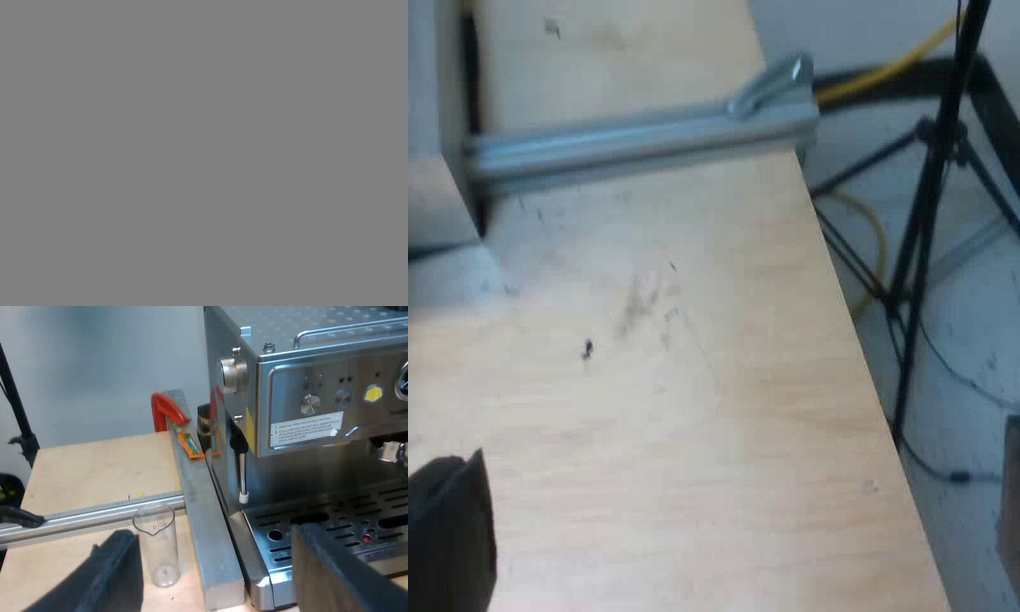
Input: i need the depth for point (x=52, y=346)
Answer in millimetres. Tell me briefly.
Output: Looks like 1201 mm.
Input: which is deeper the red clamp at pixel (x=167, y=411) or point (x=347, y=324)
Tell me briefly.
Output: It would be the red clamp at pixel (x=167, y=411).
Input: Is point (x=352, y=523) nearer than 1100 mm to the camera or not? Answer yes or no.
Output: yes
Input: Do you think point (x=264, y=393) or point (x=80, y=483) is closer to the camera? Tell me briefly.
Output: Point (x=264, y=393) is in front.
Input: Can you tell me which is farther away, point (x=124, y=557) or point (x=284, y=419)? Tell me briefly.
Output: Point (x=284, y=419) is deeper.
